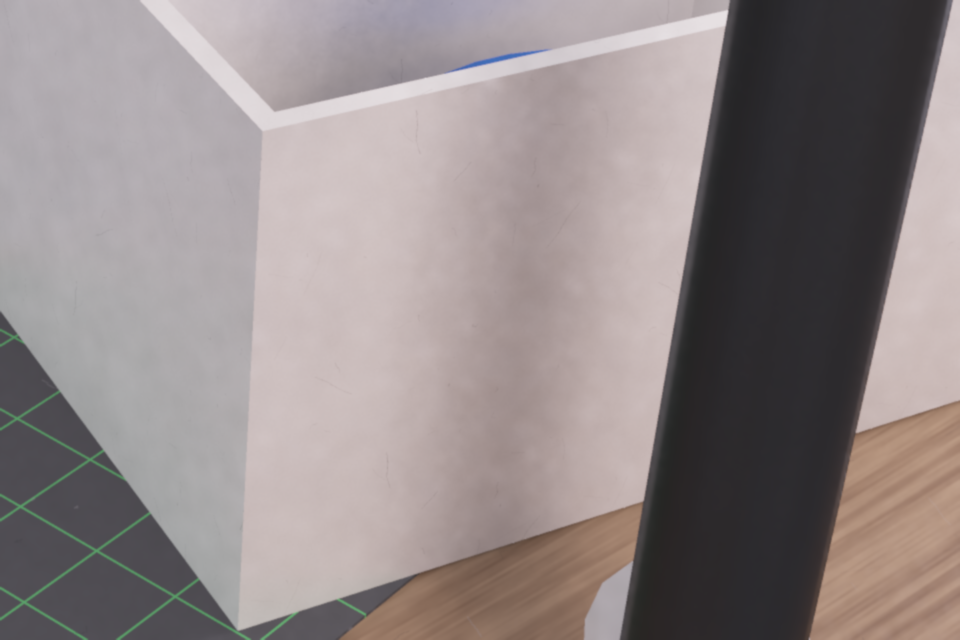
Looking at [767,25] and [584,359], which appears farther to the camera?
[584,359]

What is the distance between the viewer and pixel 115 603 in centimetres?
104.4

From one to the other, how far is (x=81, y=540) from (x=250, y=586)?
0.08m

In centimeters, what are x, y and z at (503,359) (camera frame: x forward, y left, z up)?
(103.3, -0.9, -1.5)

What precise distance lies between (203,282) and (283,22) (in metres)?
0.26

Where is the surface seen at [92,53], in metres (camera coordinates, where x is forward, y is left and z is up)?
(1.026, 0.144, 0.099)

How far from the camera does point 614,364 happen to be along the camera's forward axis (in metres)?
1.07

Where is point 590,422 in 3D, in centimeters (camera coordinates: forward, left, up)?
(107.9, -4.3, -4.0)

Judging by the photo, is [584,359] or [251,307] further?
[584,359]

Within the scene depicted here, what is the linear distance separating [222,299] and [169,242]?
43 mm

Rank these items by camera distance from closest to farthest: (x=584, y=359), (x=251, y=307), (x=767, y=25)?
1. (x=767, y=25)
2. (x=251, y=307)
3. (x=584, y=359)

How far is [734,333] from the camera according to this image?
730mm

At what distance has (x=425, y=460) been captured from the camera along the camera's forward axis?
1041 millimetres

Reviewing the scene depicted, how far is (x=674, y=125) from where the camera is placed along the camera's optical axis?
1012mm

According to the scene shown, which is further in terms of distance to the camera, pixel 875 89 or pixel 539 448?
pixel 539 448

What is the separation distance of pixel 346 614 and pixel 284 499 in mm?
64

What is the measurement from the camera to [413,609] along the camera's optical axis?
105.9 cm

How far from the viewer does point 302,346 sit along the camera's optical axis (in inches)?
38.37

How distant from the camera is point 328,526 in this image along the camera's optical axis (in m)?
1.03

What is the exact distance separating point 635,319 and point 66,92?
0.23 meters

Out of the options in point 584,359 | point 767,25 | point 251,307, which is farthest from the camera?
point 584,359

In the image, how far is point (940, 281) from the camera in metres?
1.15
